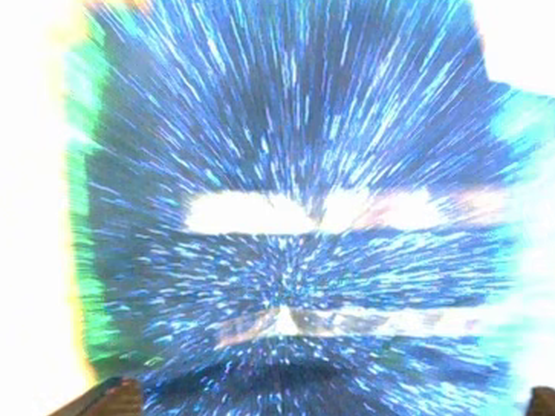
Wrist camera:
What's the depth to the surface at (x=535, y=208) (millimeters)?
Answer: 286 millimeters
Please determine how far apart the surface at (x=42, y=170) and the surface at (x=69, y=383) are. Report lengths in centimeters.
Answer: 13.3 centimeters
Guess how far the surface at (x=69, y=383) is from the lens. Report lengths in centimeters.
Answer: 32.1 centimeters
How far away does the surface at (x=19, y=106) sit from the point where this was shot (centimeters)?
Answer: 29.9 centimeters
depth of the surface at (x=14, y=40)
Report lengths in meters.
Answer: 0.294 meters
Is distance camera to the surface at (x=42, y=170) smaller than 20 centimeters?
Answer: no
